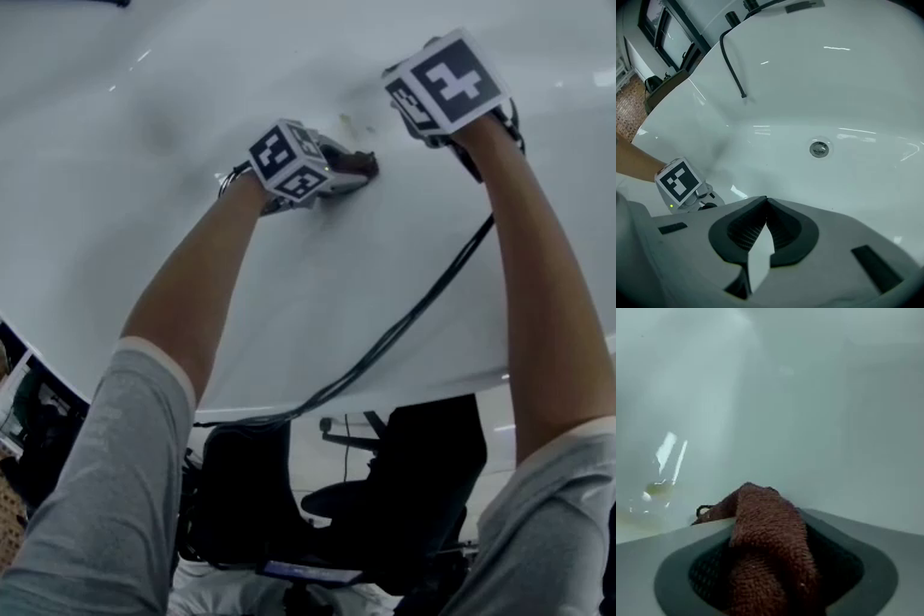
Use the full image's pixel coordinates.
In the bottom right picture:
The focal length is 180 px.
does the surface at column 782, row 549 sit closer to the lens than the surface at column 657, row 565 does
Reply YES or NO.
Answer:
NO
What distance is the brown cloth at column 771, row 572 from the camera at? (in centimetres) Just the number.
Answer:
7.9
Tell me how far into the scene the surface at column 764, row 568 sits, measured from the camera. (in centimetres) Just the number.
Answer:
8.0
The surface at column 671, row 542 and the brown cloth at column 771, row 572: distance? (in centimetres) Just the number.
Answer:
4.8
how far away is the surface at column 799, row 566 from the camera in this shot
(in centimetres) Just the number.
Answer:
7.6
